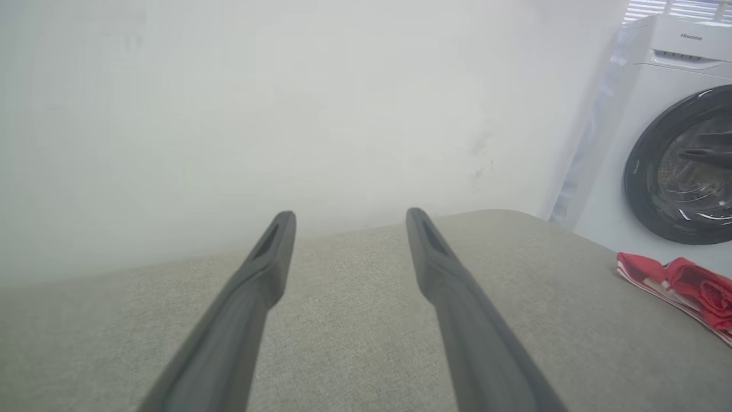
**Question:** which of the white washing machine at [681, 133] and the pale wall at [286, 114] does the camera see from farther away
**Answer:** white washing machine

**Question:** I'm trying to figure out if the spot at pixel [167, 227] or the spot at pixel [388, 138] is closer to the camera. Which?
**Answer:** spot at pixel [167, 227]

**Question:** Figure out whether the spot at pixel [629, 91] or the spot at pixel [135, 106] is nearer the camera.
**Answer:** spot at pixel [135, 106]

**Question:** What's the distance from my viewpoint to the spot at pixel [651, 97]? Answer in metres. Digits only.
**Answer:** 0.790

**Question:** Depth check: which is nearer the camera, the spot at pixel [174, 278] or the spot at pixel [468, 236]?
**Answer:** spot at pixel [174, 278]

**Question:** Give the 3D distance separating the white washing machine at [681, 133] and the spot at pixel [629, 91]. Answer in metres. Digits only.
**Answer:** 0.190

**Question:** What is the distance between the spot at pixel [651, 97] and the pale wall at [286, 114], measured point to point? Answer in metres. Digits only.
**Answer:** 1.033

